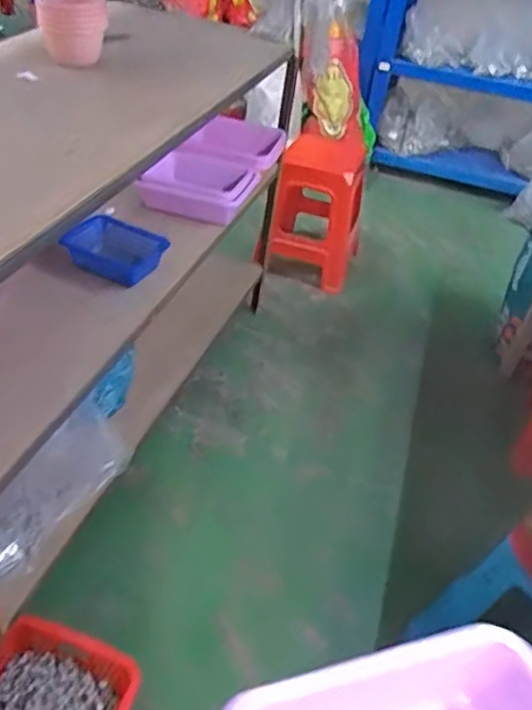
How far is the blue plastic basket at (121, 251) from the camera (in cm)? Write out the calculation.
Endpoints: (66, 232), (156, 268)
True span ≈ 21.7 cm
Apparent span = √((156 - 66)² + (268 - 232)²) = 97 px
Focal length ≈ 620 px
Depth = focal length · true span / apparent span = 620 · 21.7 / 97 = 138.7 cm
